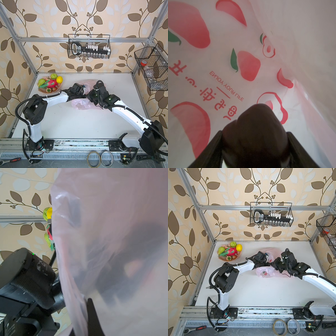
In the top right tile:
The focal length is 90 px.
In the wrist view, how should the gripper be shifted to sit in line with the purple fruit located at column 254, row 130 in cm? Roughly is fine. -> left: 0, then up: 2
